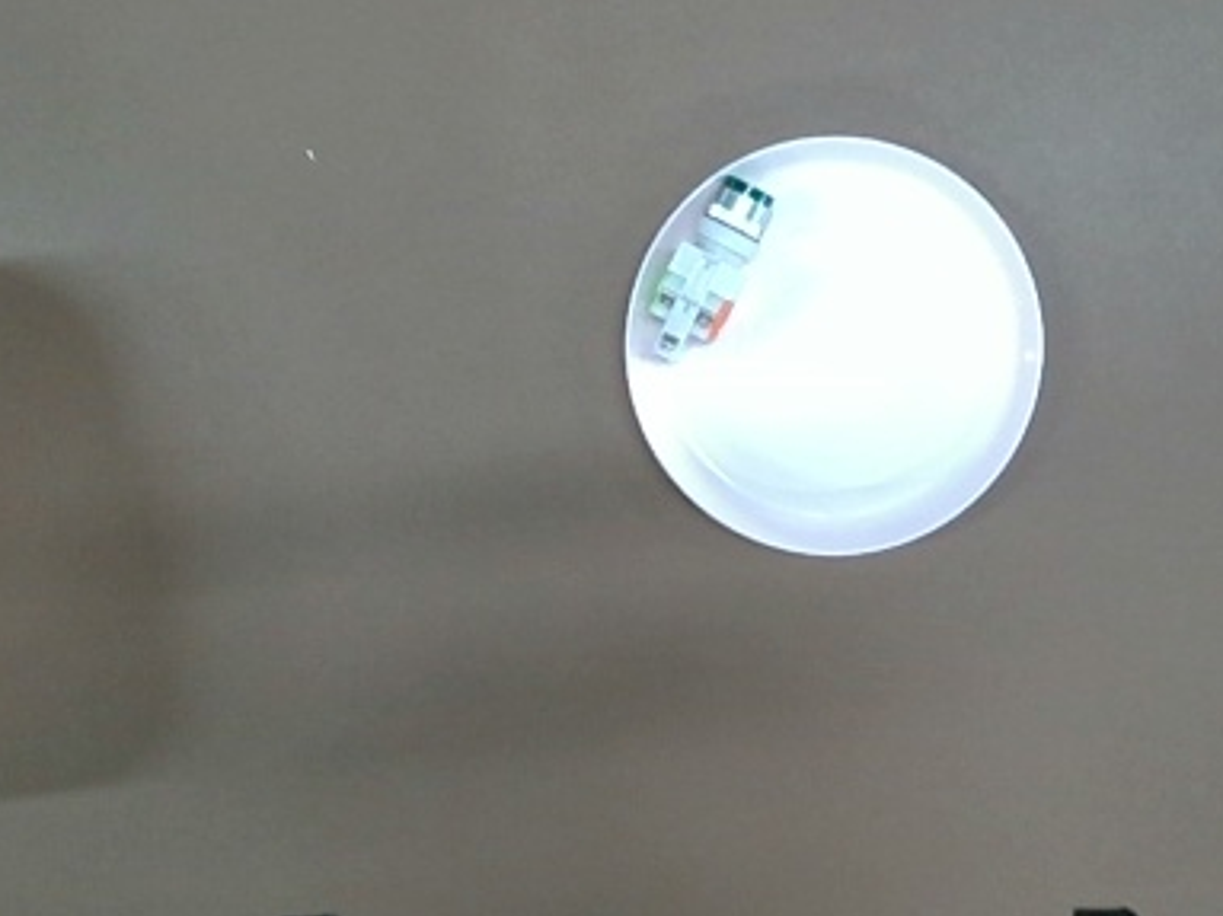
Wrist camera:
[request] Measure the width of the plate seen at (857, 403) from the image.
[reply] 18.5 centimeters
